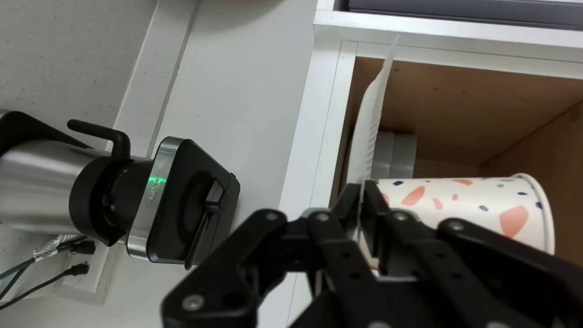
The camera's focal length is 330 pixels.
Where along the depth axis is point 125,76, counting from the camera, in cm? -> 78.2
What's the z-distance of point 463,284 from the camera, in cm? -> 8.5
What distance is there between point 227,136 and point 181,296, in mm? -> 683
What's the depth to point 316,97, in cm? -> 36.7
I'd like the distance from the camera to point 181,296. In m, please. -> 0.087
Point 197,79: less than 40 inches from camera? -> yep
